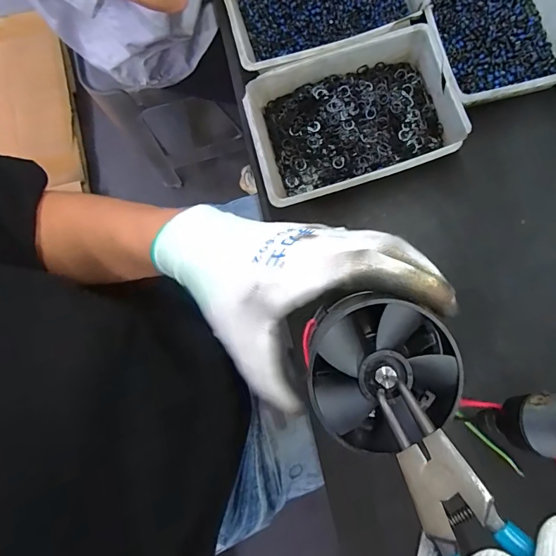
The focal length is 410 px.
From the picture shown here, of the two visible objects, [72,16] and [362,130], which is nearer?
[362,130]

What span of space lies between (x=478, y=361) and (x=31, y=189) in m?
0.44

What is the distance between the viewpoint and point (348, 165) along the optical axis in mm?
411

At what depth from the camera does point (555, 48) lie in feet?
1.22

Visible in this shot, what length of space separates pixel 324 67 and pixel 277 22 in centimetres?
9.3

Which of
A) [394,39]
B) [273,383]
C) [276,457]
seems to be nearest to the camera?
[273,383]

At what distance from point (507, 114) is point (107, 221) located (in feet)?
1.32

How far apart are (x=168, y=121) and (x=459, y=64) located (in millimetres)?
1095

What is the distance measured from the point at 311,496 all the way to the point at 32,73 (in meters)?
1.62

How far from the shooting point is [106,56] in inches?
24.58

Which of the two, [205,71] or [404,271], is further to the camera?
[205,71]

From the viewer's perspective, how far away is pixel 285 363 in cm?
25.6

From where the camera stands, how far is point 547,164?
0.39m

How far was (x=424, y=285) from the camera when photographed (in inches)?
7.47

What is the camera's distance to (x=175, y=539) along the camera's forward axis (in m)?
0.34

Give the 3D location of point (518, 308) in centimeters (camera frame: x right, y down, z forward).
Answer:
(24.8, 2.9, 40.2)

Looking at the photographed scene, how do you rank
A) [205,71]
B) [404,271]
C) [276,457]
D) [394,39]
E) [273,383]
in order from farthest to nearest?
[205,71], [276,457], [394,39], [273,383], [404,271]

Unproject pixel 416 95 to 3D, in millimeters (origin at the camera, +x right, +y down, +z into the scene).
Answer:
(150, -198, 398)

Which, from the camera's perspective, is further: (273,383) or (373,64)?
(373,64)

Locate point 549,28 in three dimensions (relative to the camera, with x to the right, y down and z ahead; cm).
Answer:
(29.6, -27.1, 37.5)

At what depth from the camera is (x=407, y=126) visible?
39.9 centimetres

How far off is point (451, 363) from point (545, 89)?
0.38m

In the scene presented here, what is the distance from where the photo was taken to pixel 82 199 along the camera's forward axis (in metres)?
0.38
